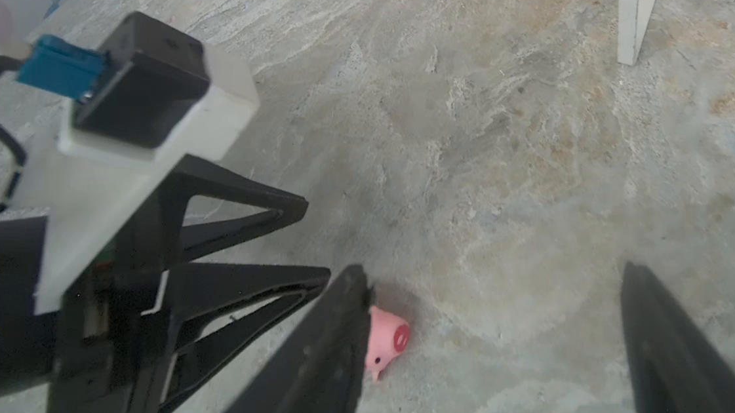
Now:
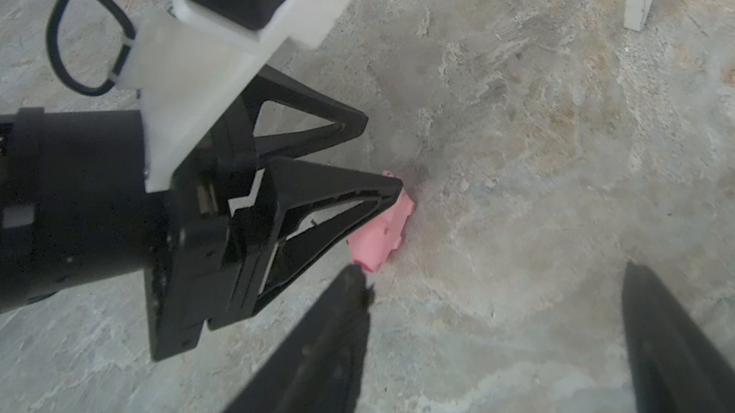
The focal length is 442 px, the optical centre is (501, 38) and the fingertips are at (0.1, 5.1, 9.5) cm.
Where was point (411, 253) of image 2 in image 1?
[422, 279]
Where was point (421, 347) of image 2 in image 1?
[433, 368]
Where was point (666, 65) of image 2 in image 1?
[658, 97]
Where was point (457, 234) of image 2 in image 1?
[465, 259]
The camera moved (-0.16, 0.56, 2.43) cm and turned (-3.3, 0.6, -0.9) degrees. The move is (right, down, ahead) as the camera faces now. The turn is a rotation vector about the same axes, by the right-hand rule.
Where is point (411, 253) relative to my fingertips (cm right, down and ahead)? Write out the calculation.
Match in image 1: (422, 279)
Lens distortion: small
Without the rotation = (422, 279) rotated by (3.3, -0.6, 0.9) degrees = (416, 246)
Parallax in y = 246 − 253 = -7 px, too small to triangulate
Depth by eye ≈ 25.4 cm
Right of the camera ≈ -5.1 cm
Down from the camera ≈ 11.6 cm
From the fingertips = (right, down, depth) − fingertips = (-5.1, 11.6, 25.4) − (0.1, 5.1, 9.5) = (-5.2, 6.5, 15.9) cm
Is that point where the fingertips would close? no
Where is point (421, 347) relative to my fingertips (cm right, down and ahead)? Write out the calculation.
Match in image 1: (433, 368)
Lens distortion: small, but non-square pixels can throw off triangulation
Depth by eye ≈ 23.0 cm
Right of the camera ≈ -4.1 cm
Down from the camera ≈ 15.1 cm
From the fingertips = (right, down, depth) − fingertips = (-4.1, 15.1, 23.0) − (0.1, 5.1, 9.5) = (-4.2, 10.0, 13.5) cm
Is that point where the fingertips would close? no
